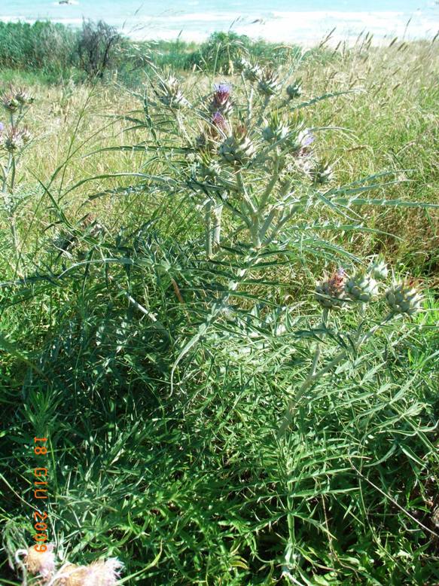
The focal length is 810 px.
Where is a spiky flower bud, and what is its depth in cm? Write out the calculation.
Pixel: (331, 291)
Edge pixels: (324, 308), (341, 269)
Size in the image = √((341 − 324)² + (308 − 269)²) = 43 px
True size ≈ 7.5 cm
Depth = focal length × true size / size in the image = 810 × 7.5 / 43 = 141.3 cm
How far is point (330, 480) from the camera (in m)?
1.461
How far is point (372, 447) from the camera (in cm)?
150.1
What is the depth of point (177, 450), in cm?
151.7
